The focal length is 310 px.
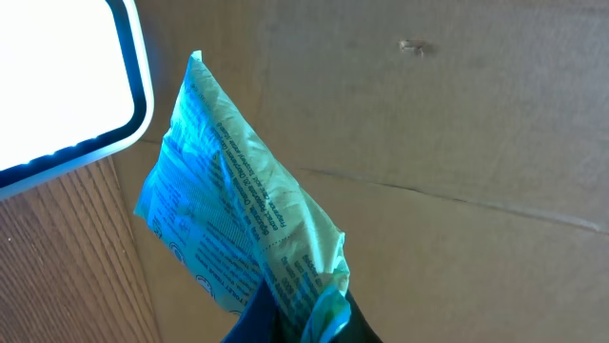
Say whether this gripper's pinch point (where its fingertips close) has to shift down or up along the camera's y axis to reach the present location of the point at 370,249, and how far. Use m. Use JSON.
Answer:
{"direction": "down", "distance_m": 0.035}

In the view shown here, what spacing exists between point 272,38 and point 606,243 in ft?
0.903

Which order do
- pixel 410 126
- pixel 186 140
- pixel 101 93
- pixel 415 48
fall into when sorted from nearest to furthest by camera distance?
1. pixel 186 140
2. pixel 101 93
3. pixel 415 48
4. pixel 410 126

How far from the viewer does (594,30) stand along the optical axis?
16.4 cm

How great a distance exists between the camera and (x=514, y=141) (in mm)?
200

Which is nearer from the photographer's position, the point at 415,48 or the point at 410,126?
the point at 415,48

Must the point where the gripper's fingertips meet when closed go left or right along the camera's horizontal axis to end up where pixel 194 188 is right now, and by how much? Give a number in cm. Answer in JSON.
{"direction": "left", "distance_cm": 3.4}

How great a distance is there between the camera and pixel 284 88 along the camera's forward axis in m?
0.219

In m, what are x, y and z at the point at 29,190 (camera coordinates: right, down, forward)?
(-0.177, 0.013, 0.200)

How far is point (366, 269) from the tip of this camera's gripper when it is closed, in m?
0.206

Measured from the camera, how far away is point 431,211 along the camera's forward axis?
0.239 meters

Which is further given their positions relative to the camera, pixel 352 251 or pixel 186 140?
pixel 352 251

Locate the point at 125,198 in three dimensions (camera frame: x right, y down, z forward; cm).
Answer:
(-16.5, 2.7, 28.7)

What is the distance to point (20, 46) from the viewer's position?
0.373 feet

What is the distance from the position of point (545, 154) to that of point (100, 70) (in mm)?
260

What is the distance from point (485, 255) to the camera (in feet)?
0.809

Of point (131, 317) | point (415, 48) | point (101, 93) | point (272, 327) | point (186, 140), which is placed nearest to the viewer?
point (272, 327)

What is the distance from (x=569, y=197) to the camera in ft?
0.684

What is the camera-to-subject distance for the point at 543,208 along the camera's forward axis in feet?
0.709

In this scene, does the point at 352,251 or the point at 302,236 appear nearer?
the point at 302,236

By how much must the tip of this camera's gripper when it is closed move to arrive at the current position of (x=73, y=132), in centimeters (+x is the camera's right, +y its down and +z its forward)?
(-10.3, -5.2, 4.4)

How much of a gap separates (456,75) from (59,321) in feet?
1.112

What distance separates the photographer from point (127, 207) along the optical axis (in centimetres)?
29.1

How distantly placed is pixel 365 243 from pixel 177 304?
26.4 cm

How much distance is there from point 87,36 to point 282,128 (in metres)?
0.132

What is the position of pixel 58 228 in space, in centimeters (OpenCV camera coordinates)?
(-17.8, 4.3, 22.4)

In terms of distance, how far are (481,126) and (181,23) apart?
0.701 ft
